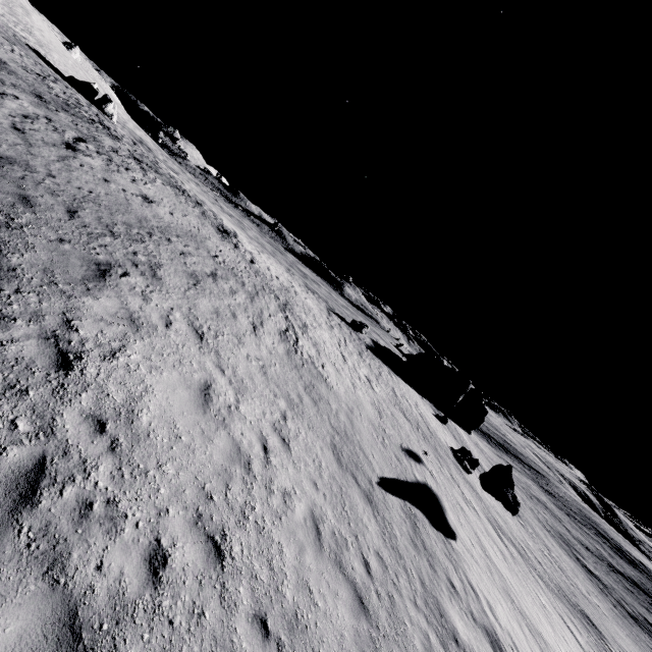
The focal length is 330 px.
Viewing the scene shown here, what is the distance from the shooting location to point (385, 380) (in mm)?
30125

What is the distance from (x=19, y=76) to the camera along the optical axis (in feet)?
50.2

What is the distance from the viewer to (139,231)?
38.3ft

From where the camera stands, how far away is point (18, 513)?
3906 millimetres

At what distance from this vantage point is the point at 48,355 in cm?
559

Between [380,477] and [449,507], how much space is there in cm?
768

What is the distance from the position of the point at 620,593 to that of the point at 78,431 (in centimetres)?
6782

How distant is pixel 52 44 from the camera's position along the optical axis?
169 ft

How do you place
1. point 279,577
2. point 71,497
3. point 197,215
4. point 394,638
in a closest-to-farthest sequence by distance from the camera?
1. point 71,497
2. point 279,577
3. point 394,638
4. point 197,215

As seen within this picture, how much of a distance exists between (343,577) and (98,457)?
585 centimetres

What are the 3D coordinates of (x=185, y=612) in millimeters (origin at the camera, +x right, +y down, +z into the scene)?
(-1920, 3931, 4469)

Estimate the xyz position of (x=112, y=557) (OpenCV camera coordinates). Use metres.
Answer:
(-2.81, 3.05, 4.30)

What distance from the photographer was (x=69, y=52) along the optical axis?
63.8 m

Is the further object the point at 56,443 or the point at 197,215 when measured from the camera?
the point at 197,215

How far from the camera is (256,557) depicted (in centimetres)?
592

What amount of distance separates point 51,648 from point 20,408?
117 inches

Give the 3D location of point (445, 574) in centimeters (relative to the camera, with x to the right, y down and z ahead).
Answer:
(430, 891, 1171)

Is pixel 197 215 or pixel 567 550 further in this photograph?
pixel 567 550

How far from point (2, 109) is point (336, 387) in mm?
16680

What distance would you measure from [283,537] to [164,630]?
2.95 m

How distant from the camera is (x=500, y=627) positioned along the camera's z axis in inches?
484

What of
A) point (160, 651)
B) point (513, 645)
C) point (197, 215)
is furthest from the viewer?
point (197, 215)

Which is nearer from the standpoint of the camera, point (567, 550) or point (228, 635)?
point (228, 635)
